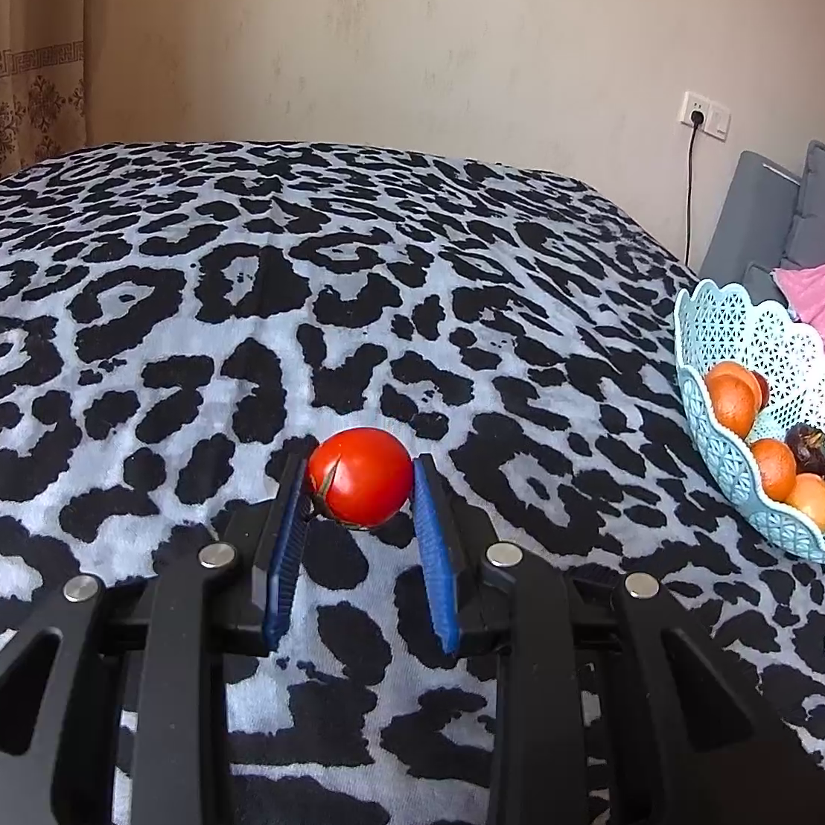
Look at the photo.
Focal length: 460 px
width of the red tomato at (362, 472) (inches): 1.0
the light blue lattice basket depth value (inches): 9.5
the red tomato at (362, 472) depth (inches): 4.3
